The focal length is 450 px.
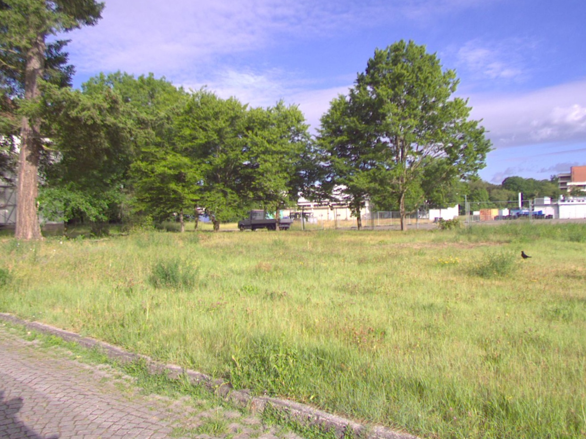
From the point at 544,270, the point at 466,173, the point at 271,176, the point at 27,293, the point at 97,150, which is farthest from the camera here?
the point at 271,176

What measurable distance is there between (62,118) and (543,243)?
1950 centimetres

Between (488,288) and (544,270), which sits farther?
(544,270)

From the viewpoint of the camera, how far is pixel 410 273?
10535 millimetres

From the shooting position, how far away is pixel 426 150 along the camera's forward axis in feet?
85.4

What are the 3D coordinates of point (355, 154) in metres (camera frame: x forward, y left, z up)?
(29.32, -4.11, 4.16)

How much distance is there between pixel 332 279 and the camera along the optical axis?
9.45 meters

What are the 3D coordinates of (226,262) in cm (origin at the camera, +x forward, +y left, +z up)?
(1269, 190, -119)

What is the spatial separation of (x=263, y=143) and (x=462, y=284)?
24090 mm

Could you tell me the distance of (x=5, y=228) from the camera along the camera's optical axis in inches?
1688

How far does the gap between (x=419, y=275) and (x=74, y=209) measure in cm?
1662

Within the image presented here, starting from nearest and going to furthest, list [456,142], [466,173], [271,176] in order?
[456,142] → [466,173] → [271,176]

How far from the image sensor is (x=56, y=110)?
59.9 feet

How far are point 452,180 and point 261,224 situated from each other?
23.8m

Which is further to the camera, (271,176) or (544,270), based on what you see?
(271,176)

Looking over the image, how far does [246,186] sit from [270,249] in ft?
66.9

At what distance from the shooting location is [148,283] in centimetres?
879

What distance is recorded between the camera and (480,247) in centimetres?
1778

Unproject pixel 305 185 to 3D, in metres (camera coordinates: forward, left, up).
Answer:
(34.32, -0.95, 2.58)

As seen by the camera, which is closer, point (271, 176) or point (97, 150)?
point (97, 150)

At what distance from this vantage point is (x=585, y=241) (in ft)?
57.1

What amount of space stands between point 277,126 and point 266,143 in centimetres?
221

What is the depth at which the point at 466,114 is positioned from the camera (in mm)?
25824
